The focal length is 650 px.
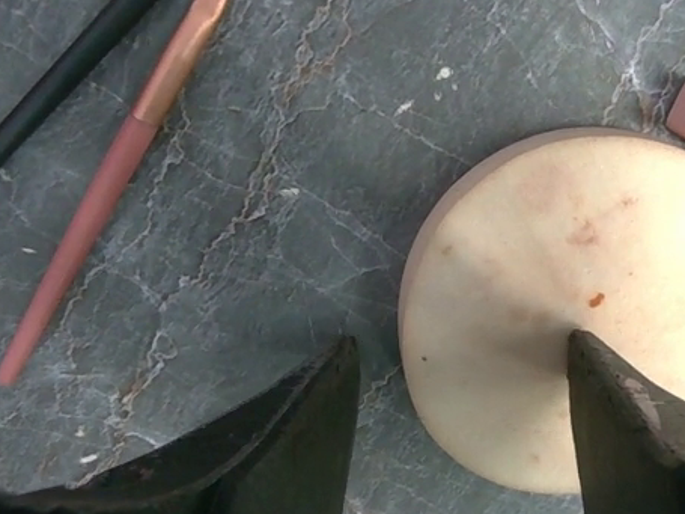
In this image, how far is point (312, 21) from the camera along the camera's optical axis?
0.433ft

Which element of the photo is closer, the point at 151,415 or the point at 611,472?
the point at 611,472

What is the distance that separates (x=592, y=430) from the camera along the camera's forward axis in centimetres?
10.5

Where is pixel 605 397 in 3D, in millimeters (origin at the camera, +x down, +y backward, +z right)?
(22, -96, 41)

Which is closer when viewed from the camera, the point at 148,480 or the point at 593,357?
the point at 148,480

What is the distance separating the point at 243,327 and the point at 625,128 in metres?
0.095

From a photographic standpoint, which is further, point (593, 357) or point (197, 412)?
point (197, 412)

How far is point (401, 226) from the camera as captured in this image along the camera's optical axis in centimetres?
14.5

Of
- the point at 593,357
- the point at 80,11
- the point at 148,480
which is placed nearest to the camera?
the point at 148,480

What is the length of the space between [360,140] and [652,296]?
7.2 centimetres

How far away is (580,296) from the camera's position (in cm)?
13.6

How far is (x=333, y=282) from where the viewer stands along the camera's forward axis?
14.9cm

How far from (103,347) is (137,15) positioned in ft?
0.232

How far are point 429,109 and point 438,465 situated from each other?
0.089 m

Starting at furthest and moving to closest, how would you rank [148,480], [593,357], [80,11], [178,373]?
[178,373] > [80,11] > [593,357] > [148,480]

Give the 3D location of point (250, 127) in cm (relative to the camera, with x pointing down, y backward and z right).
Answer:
(-2.6, -13.9, -1.8)

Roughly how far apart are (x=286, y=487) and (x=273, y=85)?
81 mm

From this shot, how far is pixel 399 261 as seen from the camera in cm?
14.7

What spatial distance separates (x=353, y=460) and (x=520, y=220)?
2.95 inches

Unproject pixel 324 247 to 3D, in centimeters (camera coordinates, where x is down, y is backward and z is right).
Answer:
(-0.2, -14.7, -0.3)

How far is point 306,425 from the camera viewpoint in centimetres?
9.9

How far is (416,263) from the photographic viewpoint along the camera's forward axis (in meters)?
0.137

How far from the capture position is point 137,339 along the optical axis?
0.506ft
